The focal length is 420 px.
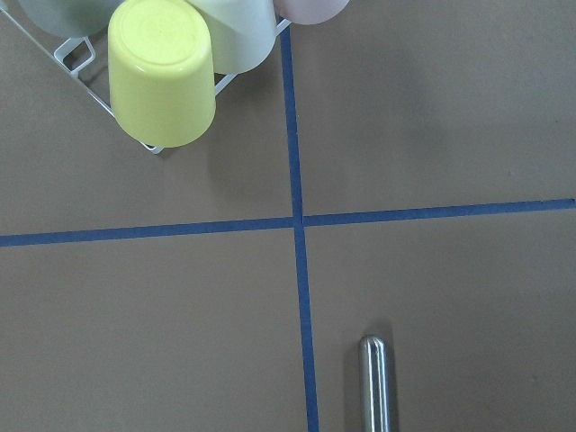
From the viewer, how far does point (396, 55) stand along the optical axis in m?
0.41

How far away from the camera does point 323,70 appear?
401 millimetres

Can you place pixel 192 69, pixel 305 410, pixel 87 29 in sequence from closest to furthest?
pixel 192 69 < pixel 87 29 < pixel 305 410

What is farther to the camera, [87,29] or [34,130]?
[34,130]

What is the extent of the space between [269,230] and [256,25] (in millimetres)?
176

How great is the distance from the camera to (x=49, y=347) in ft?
1.22

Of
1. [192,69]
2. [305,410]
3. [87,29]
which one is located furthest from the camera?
[305,410]

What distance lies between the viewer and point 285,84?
399mm

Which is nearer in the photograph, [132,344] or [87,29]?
[87,29]

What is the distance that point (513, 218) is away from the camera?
394 millimetres

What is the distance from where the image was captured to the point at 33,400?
36.8 centimetres

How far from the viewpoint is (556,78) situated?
0.41 m

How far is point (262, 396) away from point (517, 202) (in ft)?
0.98

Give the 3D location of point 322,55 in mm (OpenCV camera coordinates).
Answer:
(33, -157, 403)

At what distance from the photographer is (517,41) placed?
1.344 ft

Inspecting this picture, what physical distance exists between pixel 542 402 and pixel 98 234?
1.422ft

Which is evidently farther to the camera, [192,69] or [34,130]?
[34,130]

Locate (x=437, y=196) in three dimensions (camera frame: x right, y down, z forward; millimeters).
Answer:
(140, -21, 394)

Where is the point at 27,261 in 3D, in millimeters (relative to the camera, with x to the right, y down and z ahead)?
(-236, 39, 378)

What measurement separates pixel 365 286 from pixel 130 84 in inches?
10.12

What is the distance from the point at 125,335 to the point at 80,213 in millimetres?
118

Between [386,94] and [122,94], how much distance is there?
24.5 cm

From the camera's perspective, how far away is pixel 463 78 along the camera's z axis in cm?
40.5
